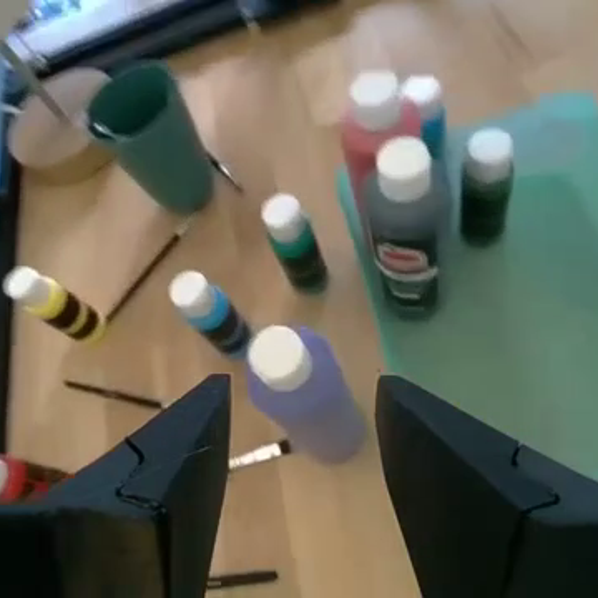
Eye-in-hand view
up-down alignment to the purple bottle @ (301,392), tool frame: down: 2.9 inches
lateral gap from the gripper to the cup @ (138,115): left: 4.4 inches
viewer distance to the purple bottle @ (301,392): 10.3 inches
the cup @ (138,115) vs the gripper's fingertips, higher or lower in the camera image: higher
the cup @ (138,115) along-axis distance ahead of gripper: 15.7 inches
